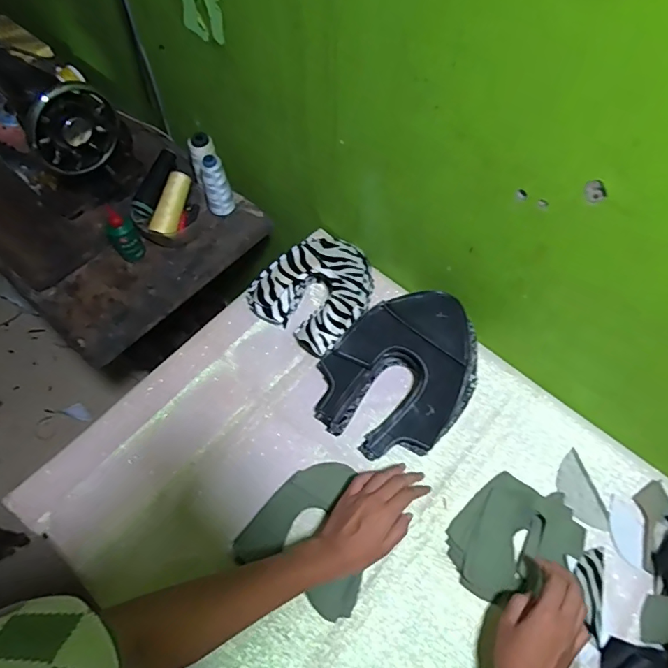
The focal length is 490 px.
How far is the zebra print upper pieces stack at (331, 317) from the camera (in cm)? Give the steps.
Edges: (352, 244), (277, 326)
Physical span ≈ 17.2 cm
Apparent span = √((352 − 277)² + (326 − 244)²) = 111 px
Distance from the camera = focal length × physical span ÷ apparent span = 490 × 17.2 ÷ 111 = 75.9 cm
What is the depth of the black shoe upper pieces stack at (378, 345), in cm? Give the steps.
Edges: (422, 290), (421, 455)
Physical span ≈ 23.0 cm
Apparent span = √((422 − 421)² + (455 − 290)²) = 165 px
Distance from the camera = focal length × physical span ÷ apparent span = 490 × 23.0 ÷ 165 = 68.3 cm
